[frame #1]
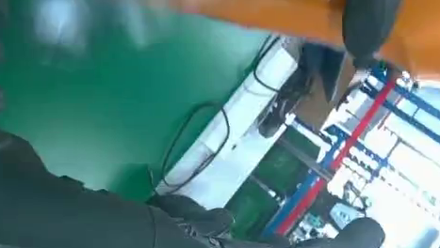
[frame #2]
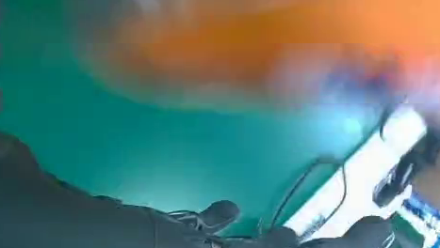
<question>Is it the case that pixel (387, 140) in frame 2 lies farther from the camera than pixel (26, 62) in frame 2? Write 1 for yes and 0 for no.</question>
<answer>1</answer>
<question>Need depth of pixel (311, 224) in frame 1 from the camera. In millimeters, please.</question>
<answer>Roughly 4463 millimeters.</answer>
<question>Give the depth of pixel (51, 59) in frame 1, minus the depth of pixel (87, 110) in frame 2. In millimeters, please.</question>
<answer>85 millimeters.</answer>
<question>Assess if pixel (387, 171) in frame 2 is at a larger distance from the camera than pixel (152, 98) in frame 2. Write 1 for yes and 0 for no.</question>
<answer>1</answer>
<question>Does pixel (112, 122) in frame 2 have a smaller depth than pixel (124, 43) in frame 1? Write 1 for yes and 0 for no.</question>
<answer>1</answer>
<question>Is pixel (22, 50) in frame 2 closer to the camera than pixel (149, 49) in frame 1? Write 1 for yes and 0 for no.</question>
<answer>1</answer>
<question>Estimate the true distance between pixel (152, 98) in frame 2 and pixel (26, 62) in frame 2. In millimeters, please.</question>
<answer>Roughly 109 millimeters.</answer>
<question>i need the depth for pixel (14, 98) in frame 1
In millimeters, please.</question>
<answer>Roughly 431 millimeters.</answer>
